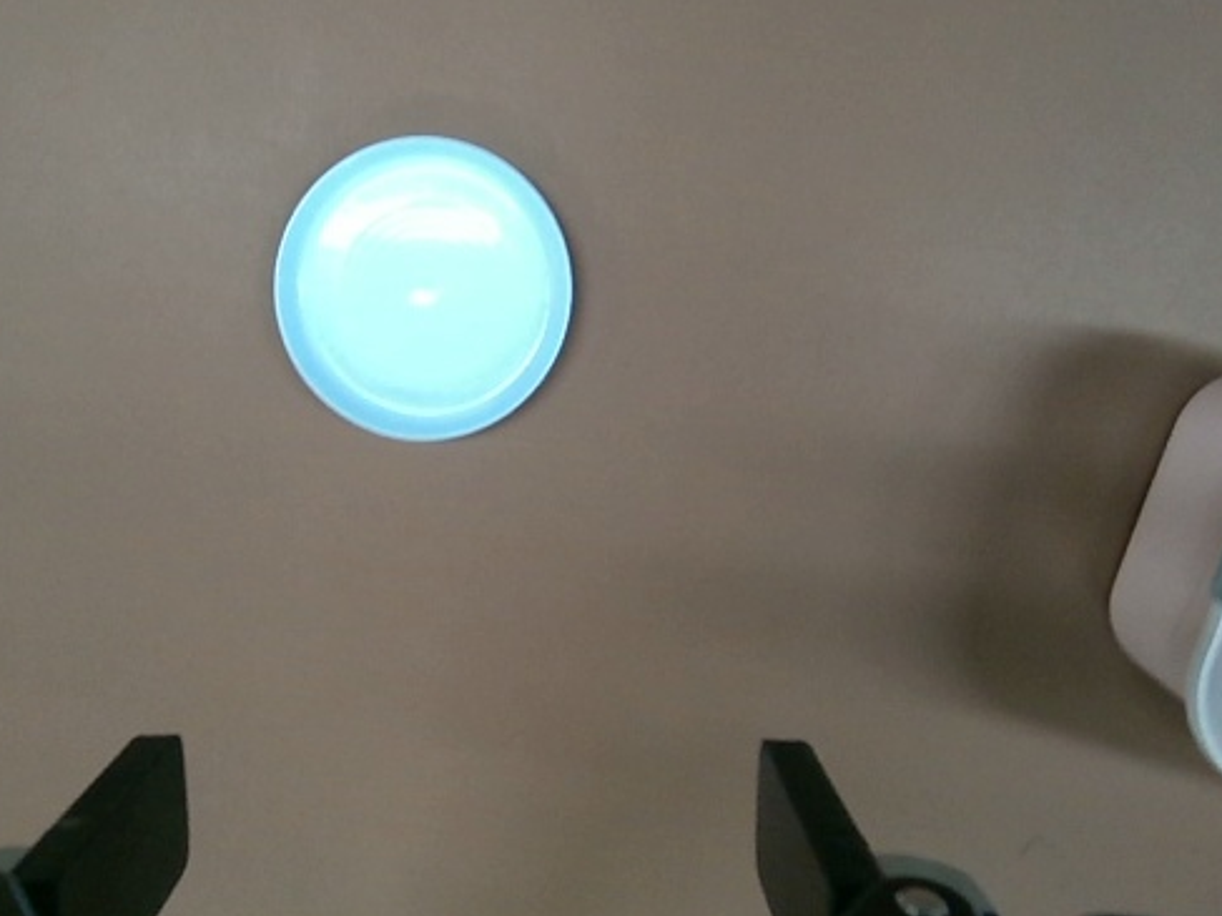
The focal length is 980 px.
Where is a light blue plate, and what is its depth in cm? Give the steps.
Location: (420, 272)
Edges: (422, 136), (422, 440)
Apparent span = 440 - 136 = 304 px
Physical span ≈ 18.7 cm
Depth = focal length × physical span / apparent span = 980 × 18.7 / 304 = 60.3 cm
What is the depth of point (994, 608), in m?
0.620
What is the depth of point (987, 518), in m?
0.614
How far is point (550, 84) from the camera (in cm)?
59.8
